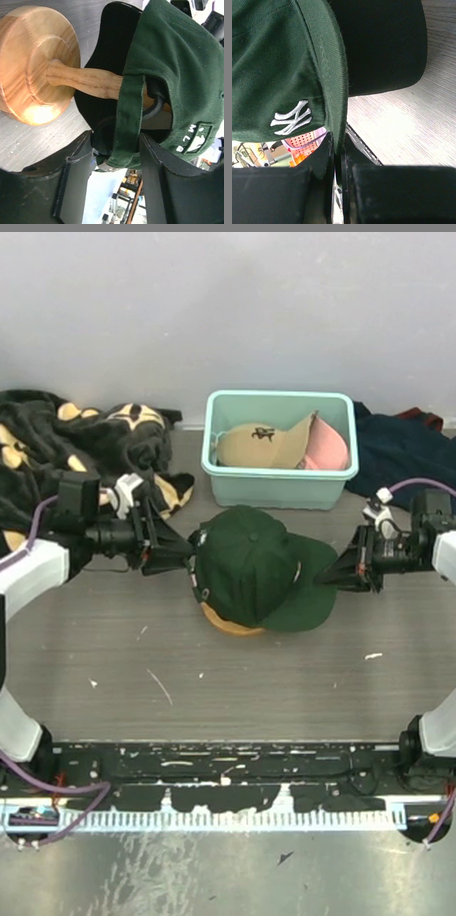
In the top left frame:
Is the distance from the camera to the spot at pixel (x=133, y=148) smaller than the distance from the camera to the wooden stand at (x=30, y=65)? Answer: Yes.
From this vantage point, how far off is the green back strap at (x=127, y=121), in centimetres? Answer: 13.3 centimetres.
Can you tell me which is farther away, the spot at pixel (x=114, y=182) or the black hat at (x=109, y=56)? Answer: The spot at pixel (x=114, y=182).
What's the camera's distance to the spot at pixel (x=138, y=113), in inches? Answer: 5.1 inches.
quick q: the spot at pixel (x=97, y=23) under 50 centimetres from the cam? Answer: Yes.
